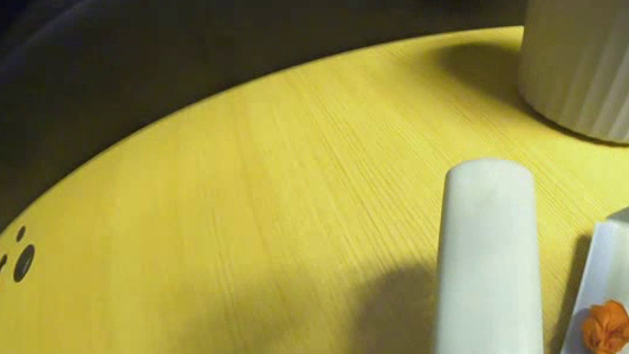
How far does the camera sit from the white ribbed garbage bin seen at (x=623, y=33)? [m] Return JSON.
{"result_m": 0.197}
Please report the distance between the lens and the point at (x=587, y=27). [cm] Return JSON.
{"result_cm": 22.0}
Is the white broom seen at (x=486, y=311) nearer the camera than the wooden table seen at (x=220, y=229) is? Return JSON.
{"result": true}
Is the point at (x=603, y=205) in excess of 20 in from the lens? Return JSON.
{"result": false}
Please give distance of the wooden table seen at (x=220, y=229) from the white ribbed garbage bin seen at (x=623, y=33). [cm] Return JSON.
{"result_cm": 34.7}
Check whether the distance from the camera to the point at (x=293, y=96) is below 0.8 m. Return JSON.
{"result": true}
